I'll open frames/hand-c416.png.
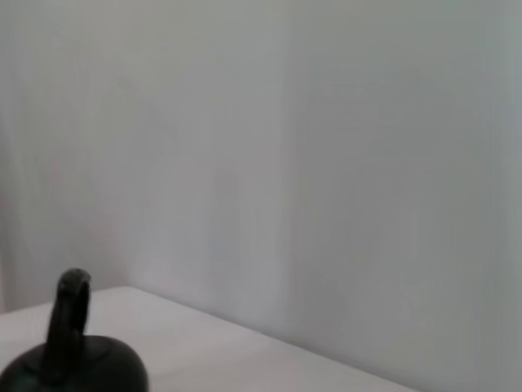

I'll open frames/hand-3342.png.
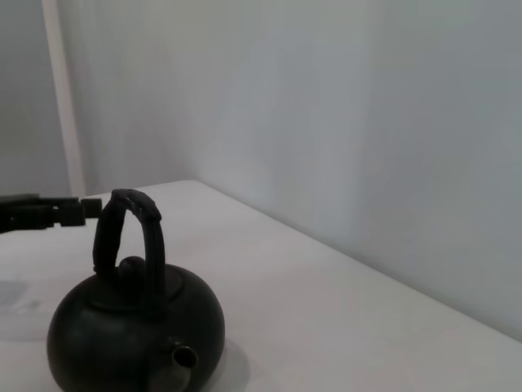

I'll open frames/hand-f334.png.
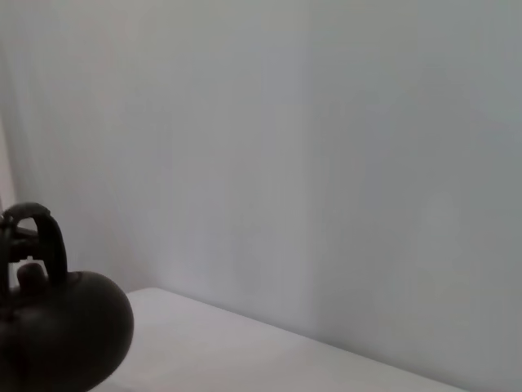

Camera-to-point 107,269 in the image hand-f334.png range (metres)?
It's about 1.040 m away.
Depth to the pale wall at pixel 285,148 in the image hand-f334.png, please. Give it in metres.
Roughly 0.609 m.
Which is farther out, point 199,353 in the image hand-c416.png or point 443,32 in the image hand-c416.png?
Point 199,353 in the image hand-c416.png is more distant.
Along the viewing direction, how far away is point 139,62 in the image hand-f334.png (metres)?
That's 0.797 m.
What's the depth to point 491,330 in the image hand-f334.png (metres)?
Roughly 0.456 m from the viewpoint.
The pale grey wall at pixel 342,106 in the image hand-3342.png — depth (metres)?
I'd estimate 0.559 m.
